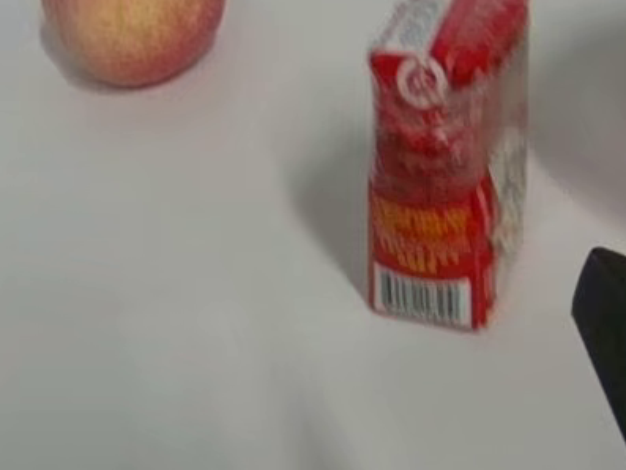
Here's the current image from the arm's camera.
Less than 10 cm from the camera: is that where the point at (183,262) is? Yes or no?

no

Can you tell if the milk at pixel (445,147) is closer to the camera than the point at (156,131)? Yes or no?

yes

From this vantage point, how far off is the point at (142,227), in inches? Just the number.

13.4

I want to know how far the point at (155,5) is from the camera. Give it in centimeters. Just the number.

37.3

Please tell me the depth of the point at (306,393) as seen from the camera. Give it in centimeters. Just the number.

28.3

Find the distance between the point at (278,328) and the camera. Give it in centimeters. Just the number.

30.3

